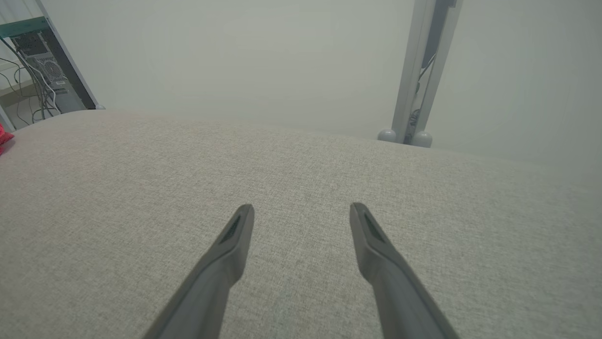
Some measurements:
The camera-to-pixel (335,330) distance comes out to 111 mm.
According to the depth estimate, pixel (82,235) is 168 mm from the camera.
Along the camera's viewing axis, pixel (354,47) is 484 mm out.
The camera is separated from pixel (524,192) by 197 mm.
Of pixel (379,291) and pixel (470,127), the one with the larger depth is pixel (470,127).
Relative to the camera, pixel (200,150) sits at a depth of 268 mm.
